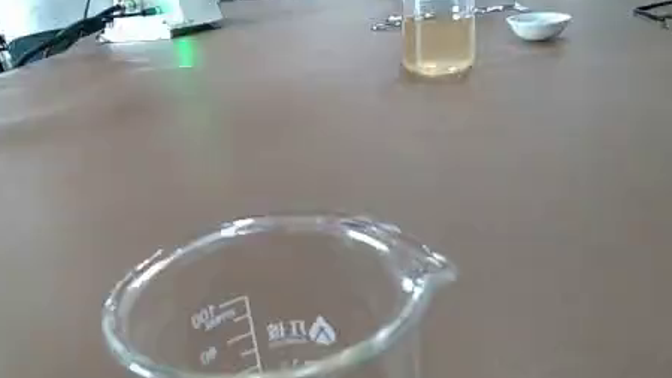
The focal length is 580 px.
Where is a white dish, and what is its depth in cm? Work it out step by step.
Pixel: (533, 26)
Edges: (511, 26), (565, 26)
Size in pixels = 565 - 511 = 54 px
Real size ≈ 5.7 cm
Distance from the camera = focal length · real size / size in pixels = 580 · 5.7 / 54 = 61.2 cm
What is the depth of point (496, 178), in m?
0.318
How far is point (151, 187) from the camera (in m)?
0.360
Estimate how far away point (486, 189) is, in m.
0.307
